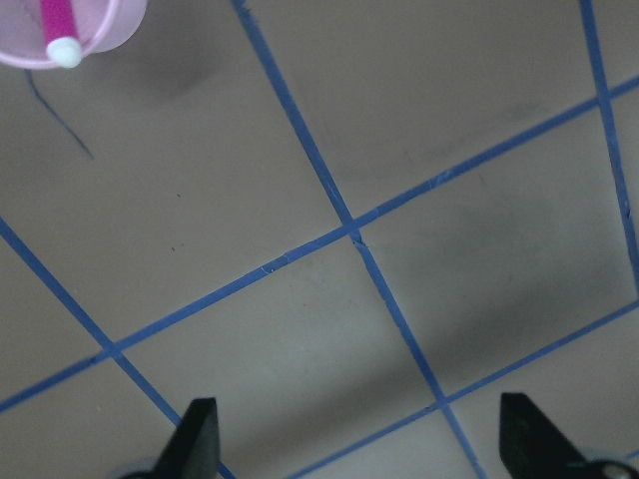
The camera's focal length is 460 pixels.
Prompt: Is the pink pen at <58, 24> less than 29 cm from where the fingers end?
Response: yep

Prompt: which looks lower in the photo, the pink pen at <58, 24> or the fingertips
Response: the fingertips

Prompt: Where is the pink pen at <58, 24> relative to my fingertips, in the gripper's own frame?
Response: left by 14.2 cm, up by 15.6 cm, forward by 8.5 cm

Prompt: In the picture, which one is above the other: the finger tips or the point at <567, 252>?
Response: the point at <567, 252>

